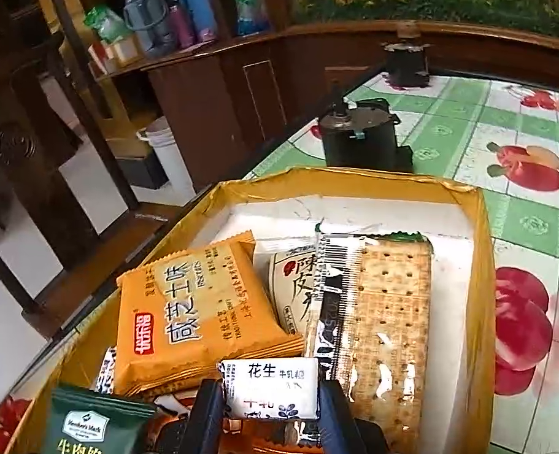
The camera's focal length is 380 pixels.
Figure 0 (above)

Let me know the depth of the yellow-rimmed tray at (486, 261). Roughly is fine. around 0.16 m
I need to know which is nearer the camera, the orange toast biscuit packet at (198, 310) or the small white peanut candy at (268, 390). the small white peanut candy
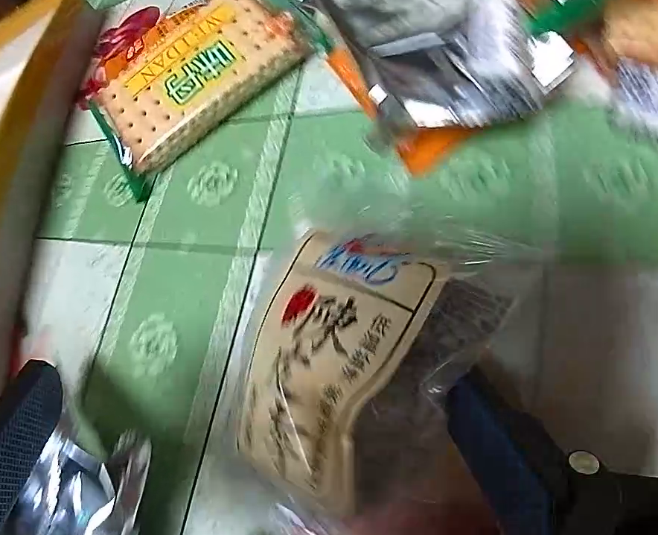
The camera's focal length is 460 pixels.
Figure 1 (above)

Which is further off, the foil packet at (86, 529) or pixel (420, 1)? pixel (420, 1)
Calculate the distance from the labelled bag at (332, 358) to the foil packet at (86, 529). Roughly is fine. around 0.09 m
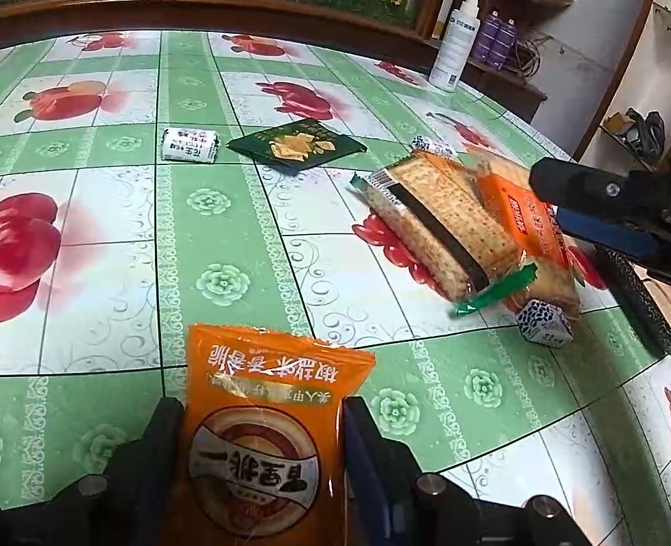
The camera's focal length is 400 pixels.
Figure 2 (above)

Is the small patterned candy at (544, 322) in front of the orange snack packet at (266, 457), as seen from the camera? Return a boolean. false
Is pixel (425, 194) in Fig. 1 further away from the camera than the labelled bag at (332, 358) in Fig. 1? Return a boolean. true
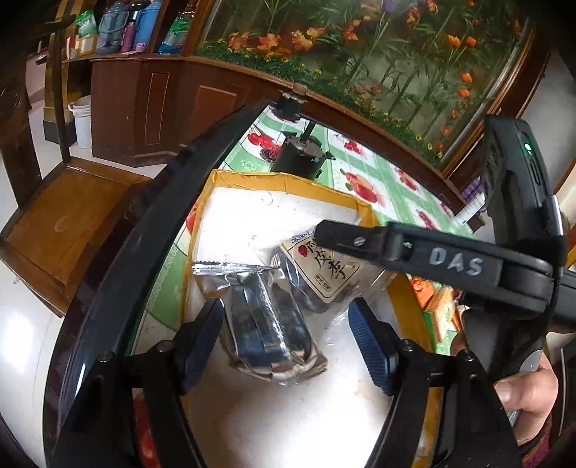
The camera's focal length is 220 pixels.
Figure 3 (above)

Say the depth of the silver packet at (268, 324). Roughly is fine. around 0.13 m
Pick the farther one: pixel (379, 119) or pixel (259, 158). pixel (379, 119)
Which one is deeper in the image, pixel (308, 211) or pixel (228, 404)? pixel (308, 211)
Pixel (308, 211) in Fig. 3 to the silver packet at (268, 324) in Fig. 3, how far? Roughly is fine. around 0.14 m
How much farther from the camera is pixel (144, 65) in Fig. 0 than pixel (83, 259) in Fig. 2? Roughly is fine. 1.29 m
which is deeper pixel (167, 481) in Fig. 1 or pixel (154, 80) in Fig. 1 pixel (154, 80) in Fig. 1
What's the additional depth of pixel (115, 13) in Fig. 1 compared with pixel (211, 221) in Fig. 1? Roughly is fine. around 0.10 m
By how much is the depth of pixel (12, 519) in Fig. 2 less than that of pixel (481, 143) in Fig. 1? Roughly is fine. 0.09 m
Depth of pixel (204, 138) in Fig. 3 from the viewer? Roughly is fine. around 0.29 m
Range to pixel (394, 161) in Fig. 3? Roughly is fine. around 1.20 m
